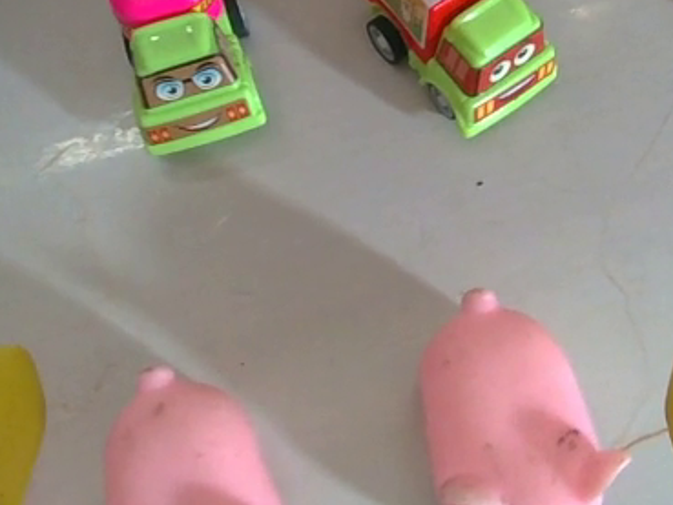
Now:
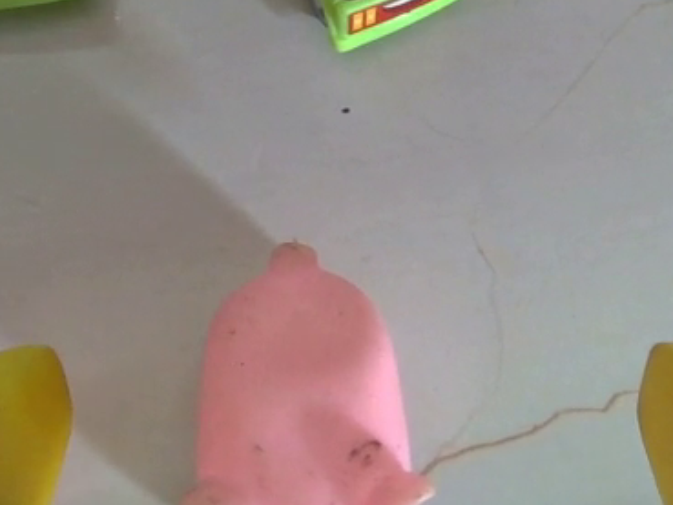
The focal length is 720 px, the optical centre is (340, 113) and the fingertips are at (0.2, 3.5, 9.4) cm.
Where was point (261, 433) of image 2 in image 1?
[488, 434]
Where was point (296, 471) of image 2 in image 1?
[521, 459]
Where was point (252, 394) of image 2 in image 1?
[474, 406]
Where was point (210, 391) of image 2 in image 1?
[437, 410]
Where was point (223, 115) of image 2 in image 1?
[384, 202]
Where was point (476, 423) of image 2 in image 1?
[640, 418]
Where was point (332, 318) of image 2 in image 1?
[522, 340]
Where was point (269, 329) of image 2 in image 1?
[474, 355]
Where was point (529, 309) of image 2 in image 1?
[661, 318]
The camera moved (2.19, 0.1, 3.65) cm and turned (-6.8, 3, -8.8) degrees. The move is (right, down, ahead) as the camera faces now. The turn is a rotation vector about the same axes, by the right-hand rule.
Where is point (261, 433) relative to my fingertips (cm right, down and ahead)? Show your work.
Match in image 1: (488, 434)
Lens distortion: small
Without the rotation = (488, 434) rotated by (6.8, -3, 8.8) degrees = (402, 349)
Disparity in x = 402 - 261 = 141 px
Pixels from centre = 402 - 340 = 62 px
Depth = (focal length * move right - pixels from centre * move ahead) / disparity = (720 * 2.19 - 62 * 3.65) / 141 = (1576.8 - 226.3) / 141 = 1350.5 / 141 = 9.6 cm
Right of the camera = (x - centre x) * depth / focal length = (261 - 340) * 9.6 / 720 = -1.1 cm
Down from the camera = (y - centre y) * depth / focal length = (433 - 113) * 9.6 / 720 = 4.3 cm
Offset = (right, down, depth) - fingertips = (-1.1, 4.3, 9.6) - (0.2, 3.5, 9.4) = (-1.3, 0.8, 0.2) cm
Between the fingers? yes
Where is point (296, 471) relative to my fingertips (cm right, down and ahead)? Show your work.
Match in image 1: (521, 459)
Lens distortion: small
Without the rotation = (521, 459) rotated by (6.8, -3, 8.8) degrees = (428, 376)
Disparity in x = 428 - 296 = 132 px
Pixels from centre = 428 - 340 = 88 px
Depth = (focal length * move right - pixels from centre * move ahead) / disparity = (720 * 2.19 - 88 * 3.65) / 132 = (1576.8 - 321.2) / 132 = 1255.6 / 132 = 9.5 cm
Right of the camera = (x - centre x) * depth / focal length = (296 - 340) * 9.5 / 720 = -0.6 cm
Down from the camera = (y - centre y) * depth / focal length = (471 - 113) * 9.5 / 720 = 4.7 cm
Offset = (right, down, depth) - fingertips = (-0.6, 4.7, 9.5) - (0.2, 3.5, 9.4) = (-0.8, 1.2, 0.1) cm
Between the fingers? maybe
